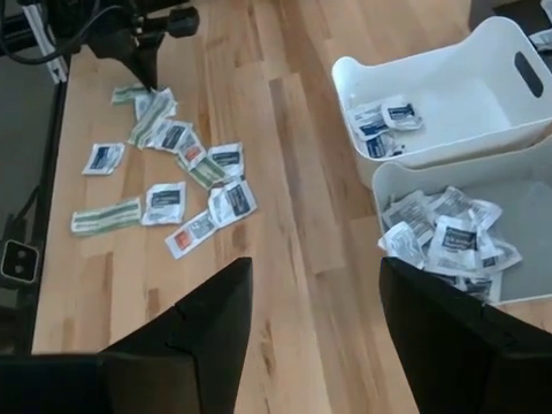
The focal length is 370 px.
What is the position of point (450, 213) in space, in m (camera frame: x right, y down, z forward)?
(0.174, 0.006, 0.366)

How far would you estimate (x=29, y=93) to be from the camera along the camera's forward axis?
23.85 inches

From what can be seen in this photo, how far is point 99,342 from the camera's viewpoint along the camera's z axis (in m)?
0.403

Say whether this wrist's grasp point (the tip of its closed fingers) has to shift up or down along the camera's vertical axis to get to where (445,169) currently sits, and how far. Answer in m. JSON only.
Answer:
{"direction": "up", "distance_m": 0.054}

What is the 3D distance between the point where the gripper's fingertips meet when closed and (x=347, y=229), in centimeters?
29.8

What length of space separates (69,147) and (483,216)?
53.4 centimetres

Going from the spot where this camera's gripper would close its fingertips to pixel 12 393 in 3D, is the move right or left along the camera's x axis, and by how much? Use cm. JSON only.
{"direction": "left", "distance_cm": 3.9}

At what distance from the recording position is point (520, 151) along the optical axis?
13.23 inches

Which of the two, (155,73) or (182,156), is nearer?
(182,156)

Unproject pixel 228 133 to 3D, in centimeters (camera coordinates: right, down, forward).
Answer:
(-6.2, -9.5, 48.7)

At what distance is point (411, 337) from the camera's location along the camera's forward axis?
84 mm

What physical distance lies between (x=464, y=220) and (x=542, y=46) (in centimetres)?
26.3

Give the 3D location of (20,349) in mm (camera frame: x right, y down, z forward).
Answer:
(-284, 158, 418)

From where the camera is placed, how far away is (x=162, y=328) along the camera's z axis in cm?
6.5

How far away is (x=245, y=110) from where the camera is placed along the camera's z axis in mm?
499

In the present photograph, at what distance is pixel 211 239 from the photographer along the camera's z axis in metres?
0.428

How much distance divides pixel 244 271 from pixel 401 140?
0.373 meters

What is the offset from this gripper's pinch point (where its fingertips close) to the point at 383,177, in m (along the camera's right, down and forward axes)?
(0.088, -0.046, 0.239)

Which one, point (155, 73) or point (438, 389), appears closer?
point (438, 389)

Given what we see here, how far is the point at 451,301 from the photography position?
74 millimetres

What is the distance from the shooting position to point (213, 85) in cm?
53.0

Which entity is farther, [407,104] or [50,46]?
[50,46]

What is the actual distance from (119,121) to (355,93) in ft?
1.094

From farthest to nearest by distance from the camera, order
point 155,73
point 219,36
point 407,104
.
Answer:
point 219,36 > point 155,73 > point 407,104

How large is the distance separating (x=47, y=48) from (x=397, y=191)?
22.15 inches

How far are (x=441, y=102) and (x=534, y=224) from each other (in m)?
0.173

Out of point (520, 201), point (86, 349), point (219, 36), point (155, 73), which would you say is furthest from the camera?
point (219, 36)
